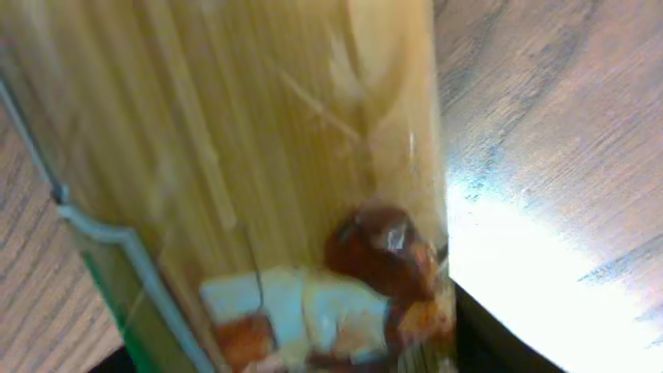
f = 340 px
[request] Find which of the surface at (28, 332) and the surface at (514, 52) lies farther from the camera.
[reply] The surface at (28, 332).
[request] Find which of the surface at (595, 291) and the surface at (523, 62) lies farther from the camera.
[reply] The surface at (595, 291).
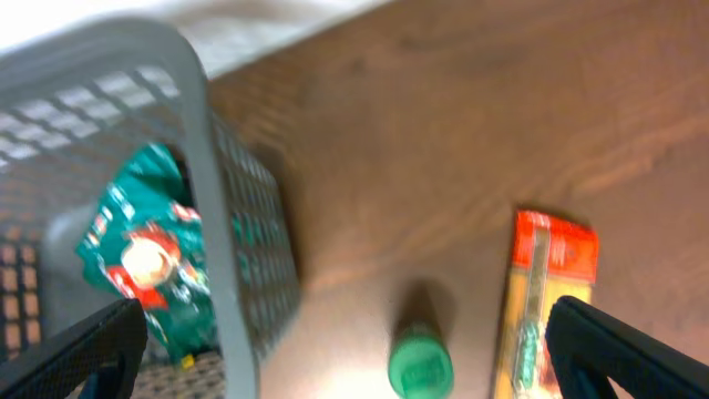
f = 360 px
[request] Find which of the surface at (266, 309) and the surface at (640, 267) lies farther from the camera.
[reply] The surface at (640, 267).
[request] Find which of the surface at (192, 320) and the surface at (307, 331) lies farther from the camera.
[reply] The surface at (307, 331).
